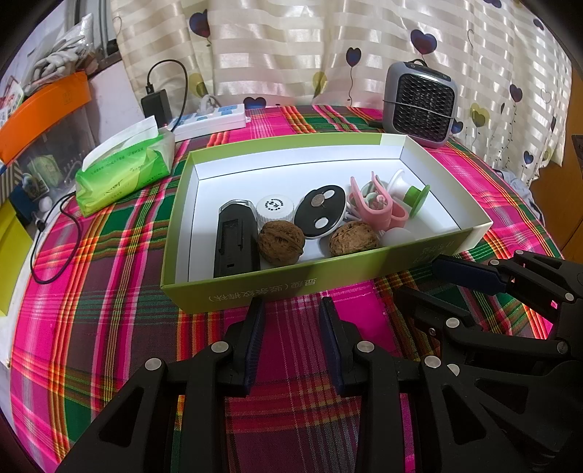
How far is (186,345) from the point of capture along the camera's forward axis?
11.2cm

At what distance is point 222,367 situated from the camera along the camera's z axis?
70 millimetres

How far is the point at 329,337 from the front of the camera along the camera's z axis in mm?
87

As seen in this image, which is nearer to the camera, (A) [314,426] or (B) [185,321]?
(A) [314,426]

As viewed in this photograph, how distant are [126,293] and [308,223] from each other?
14.6 cm

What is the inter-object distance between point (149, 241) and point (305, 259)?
0.131m

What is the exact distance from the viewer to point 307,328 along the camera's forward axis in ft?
0.397

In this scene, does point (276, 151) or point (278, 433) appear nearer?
point (278, 433)

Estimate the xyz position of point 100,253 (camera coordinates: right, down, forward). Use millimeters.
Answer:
(-183, 6, 156)

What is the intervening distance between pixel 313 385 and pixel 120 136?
1.017 ft

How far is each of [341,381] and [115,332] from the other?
148 millimetres

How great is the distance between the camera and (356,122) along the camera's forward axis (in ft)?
1.121

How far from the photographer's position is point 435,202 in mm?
192

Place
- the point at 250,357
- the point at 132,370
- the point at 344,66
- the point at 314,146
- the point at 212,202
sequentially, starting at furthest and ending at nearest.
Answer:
1. the point at 344,66
2. the point at 314,146
3. the point at 212,202
4. the point at 132,370
5. the point at 250,357

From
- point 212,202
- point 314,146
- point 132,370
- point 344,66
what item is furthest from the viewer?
point 344,66

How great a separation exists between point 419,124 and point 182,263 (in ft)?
1.169

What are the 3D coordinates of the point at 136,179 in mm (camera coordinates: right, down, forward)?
(-170, -74, 195)

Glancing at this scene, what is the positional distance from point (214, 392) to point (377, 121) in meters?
0.435

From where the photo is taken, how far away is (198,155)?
18.6 cm

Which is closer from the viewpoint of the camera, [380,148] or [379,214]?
[379,214]

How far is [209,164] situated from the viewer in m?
0.198

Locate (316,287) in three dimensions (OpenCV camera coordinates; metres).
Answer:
(0.014, 0.024, 0.128)

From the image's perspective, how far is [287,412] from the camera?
0.091 m
